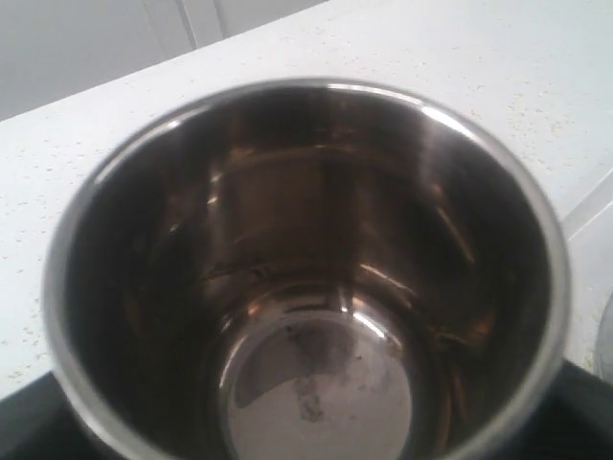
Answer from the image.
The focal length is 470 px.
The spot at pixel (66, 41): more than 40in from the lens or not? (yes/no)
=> no
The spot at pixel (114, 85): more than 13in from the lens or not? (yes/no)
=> yes
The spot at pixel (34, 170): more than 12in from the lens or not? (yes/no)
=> yes
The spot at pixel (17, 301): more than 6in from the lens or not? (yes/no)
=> yes
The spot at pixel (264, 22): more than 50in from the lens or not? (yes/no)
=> no
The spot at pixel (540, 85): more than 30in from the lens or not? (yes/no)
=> no
